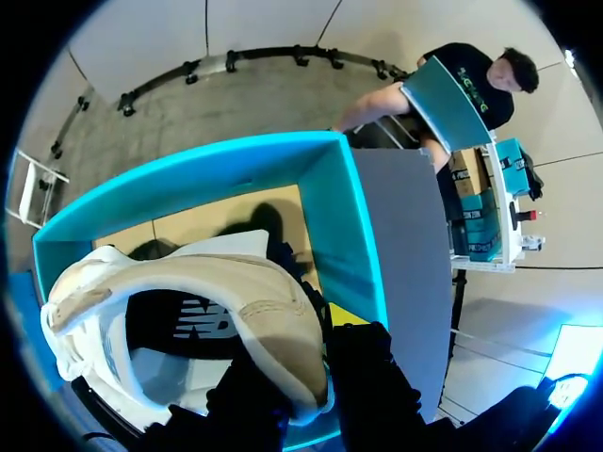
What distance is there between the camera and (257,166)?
0.16 metres

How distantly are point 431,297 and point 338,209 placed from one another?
334mm

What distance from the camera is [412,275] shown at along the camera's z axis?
33.7cm

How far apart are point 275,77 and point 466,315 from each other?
8.271 ft

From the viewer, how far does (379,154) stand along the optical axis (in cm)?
32.7

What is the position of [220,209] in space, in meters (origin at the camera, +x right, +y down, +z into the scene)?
(-0.121, -0.028, 0.235)

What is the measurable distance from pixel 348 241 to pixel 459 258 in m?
1.36

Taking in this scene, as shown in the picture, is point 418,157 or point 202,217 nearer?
point 202,217

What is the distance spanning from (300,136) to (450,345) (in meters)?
2.22

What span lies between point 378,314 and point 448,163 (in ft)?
4.15

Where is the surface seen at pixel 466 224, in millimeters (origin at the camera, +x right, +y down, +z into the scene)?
(980, -45, 1006)

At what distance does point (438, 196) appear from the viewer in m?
0.38

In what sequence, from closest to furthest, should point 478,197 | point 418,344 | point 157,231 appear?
point 157,231
point 418,344
point 478,197

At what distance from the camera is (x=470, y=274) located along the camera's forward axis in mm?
1369

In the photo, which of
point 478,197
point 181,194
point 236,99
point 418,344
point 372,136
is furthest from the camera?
point 372,136

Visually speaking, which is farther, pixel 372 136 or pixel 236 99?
pixel 372 136

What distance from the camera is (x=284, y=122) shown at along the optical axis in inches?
42.04

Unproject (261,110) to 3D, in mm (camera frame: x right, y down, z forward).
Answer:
(-327, -743, 1026)

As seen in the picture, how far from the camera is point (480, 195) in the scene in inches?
34.61

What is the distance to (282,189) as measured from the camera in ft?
0.86

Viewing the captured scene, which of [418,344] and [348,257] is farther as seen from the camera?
[418,344]

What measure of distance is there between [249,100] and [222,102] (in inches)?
6.72

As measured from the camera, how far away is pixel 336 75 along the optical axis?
1220mm
